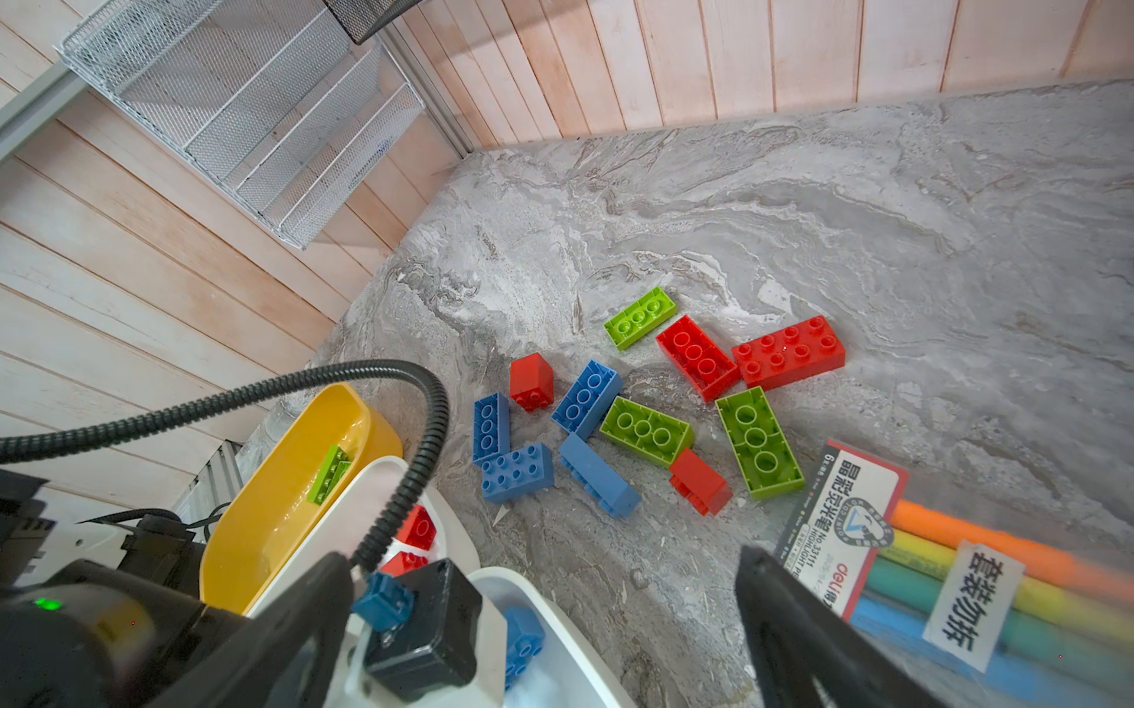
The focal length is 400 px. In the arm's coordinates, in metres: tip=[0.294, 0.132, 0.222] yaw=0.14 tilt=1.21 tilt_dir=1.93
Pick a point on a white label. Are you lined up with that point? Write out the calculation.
White label: pixel (982, 583)
Where the gripper would land if lowered straight down: (710, 640)
Gap right in the picture ≈ 0.130 m
Gap up in the picture ≈ 0.014 m
Picture right, in the arm's axes = (cos(yaw), sin(yaw)) = (cos(0.14), sin(0.14)) = (0.990, 0.140)
Picture up, in the arm's axes = (-sin(yaw), cos(yaw)) = (-0.140, 0.990)
Move = gap right × picture right + gap up × picture up = 0.130 × (0.990, 0.140) + 0.014 × (-0.140, 0.990) = (0.127, 0.032) m
Goal = tip + move = (0.294, 0.132) + (0.127, 0.032) = (0.421, 0.164) m
Length of the move = √(0.127² + 0.032²) = 0.131 m
Lined up (within 0.02 m)? 0.131 ≥ 0.02, so no
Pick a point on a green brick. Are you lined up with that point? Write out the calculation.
Green brick: pixel (765, 458)
Where the gripper would land if lowered straight down: (710, 640)
Gap right in the picture ≈ 0.062 m
Gap up in the picture ≈ 0.087 m
Picture right, in the arm's axes = (cos(yaw), sin(yaw)) = (cos(0.14), sin(0.14)) = (0.990, 0.140)
Picture up, in the arm's axes = (-sin(yaw), cos(yaw)) = (-0.140, 0.990)
Move = gap right × picture right + gap up × picture up = 0.062 × (0.990, 0.140) + 0.087 × (-0.140, 0.990) = (0.049, 0.095) m
Goal = tip + move = (0.294, 0.132) + (0.049, 0.095) = (0.343, 0.227) m
Length of the move = √(0.049² + 0.095²) = 0.107 m
Lined up (within 0.02 m)? 0.107 ≥ 0.02, so no
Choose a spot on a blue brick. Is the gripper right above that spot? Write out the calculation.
Blue brick: pixel (580, 411)
Where the gripper would land if lowered straight down: (710, 640)
Gap right in the picture ≈ -0.063 m
Gap up in the picture ≈ 0.154 m
Picture right, in the arm's axes = (cos(yaw), sin(yaw)) = (cos(0.14), sin(0.14)) = (0.990, 0.140)
Picture up, in the arm's axes = (-sin(yaw), cos(yaw)) = (-0.140, 0.990)
Move = gap right × picture right + gap up × picture up = -0.063 × (0.990, 0.140) + 0.154 × (-0.140, 0.990) = (-0.084, 0.144) m
Goal = tip + move = (0.294, 0.132) + (-0.084, 0.144) = (0.210, 0.276) m
Length of the move = √((-0.084)² + 0.144²) = 0.167 m
Lined up (within 0.02 m)? 0.167 ≥ 0.02, so no
